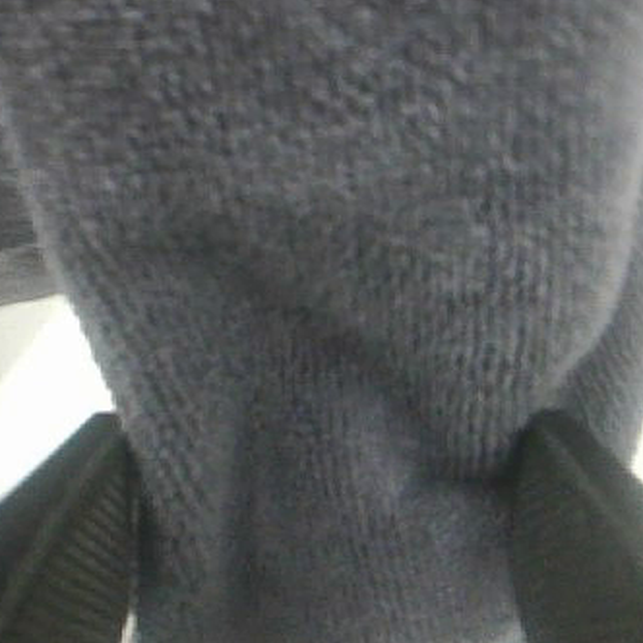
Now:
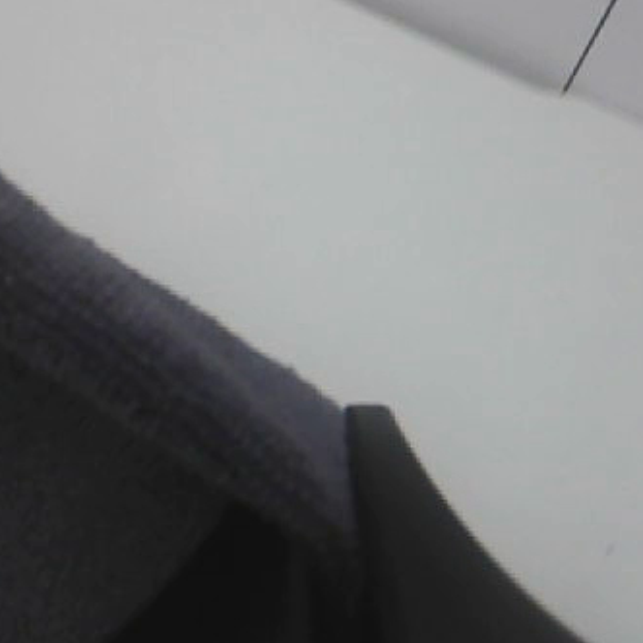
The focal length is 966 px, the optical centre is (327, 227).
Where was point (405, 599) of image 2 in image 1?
on the gripper
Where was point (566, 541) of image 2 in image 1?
out of view
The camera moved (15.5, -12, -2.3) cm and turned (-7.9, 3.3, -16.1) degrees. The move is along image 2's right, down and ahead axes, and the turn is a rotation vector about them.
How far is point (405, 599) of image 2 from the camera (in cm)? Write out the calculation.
Same point in image 1: it moves with the camera, so can't triangulate
Depth ≈ 7.7 cm
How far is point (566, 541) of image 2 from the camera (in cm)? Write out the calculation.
Same point in image 1: out of view, so can't triangulate
Depth ≈ 57.8 cm
